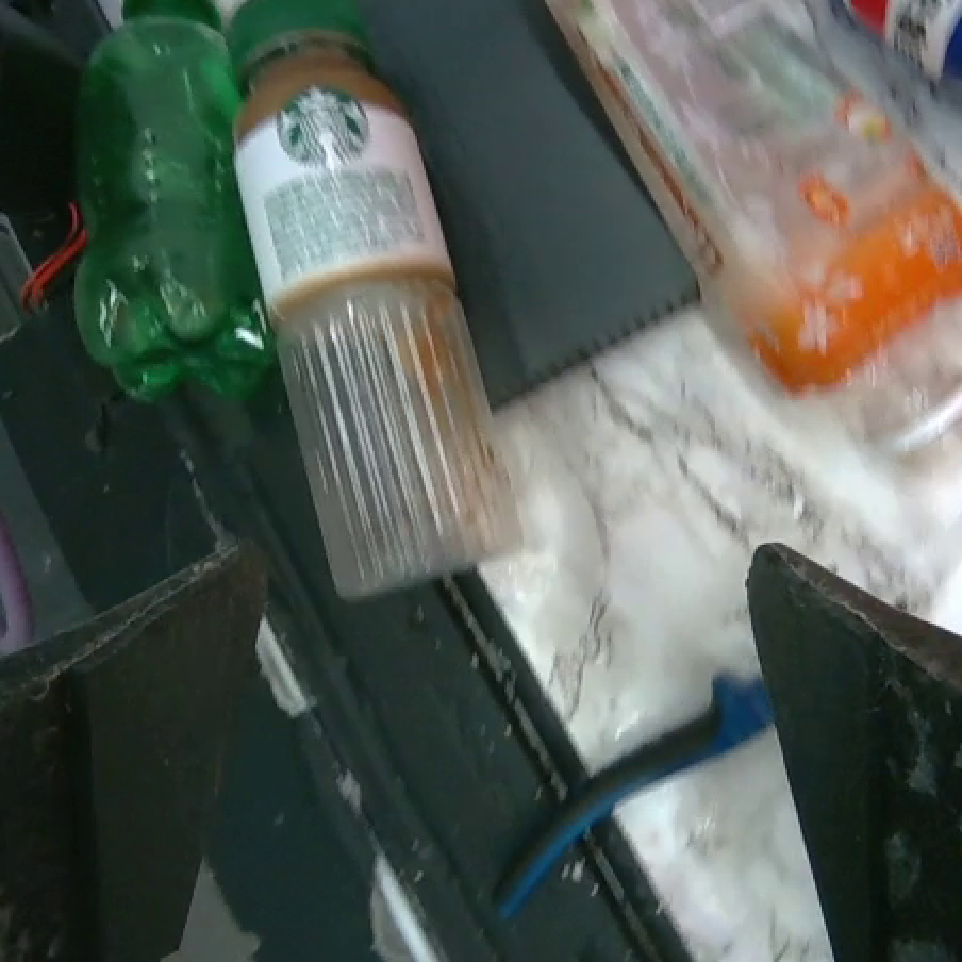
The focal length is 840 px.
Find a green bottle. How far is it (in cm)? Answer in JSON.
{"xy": [167, 290], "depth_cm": 23.3}
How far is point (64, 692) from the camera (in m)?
0.09
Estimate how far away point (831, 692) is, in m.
0.11
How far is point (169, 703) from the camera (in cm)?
11.2
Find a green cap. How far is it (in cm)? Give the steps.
Pixel: (288, 9)
Endpoints: (226, 37), (357, 8)
Span in pixels = sqrt((357 - 226)^2 + (37 - 8)^2) = 134 px
True span: about 3.8 cm
Distance = focal length * true span / span in pixels = 840 * 3.8 / 134 = 23.8 cm
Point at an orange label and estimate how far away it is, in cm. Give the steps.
Pixel: (922, 258)
Endpoints: (839, 252), (896, 335)
Span in pixels = sqrt((896 - 839)^2 + (335 - 252)^2) = 101 px
True span: about 2.5 cm
Distance = focal length * true span / span in pixels = 840 * 2.5 / 101 = 20.8 cm
